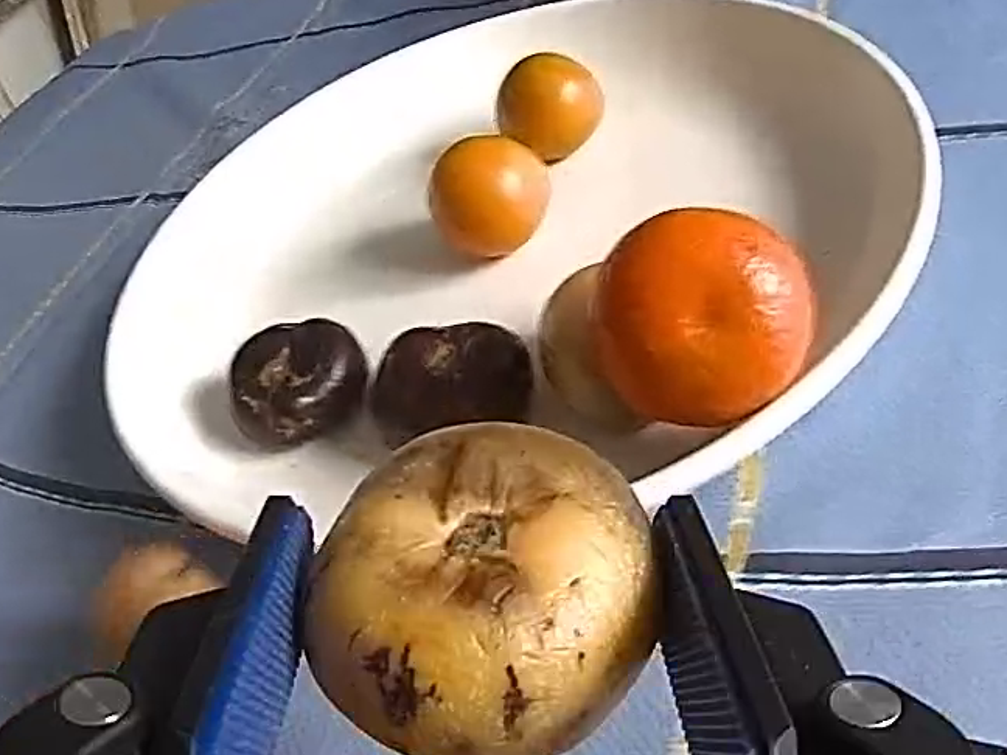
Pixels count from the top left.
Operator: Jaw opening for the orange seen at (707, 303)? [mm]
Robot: Best guess: 45 mm.
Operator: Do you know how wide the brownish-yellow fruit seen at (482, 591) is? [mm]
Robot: About 40 mm.
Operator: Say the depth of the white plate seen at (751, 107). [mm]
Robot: Its depth is about 317 mm.
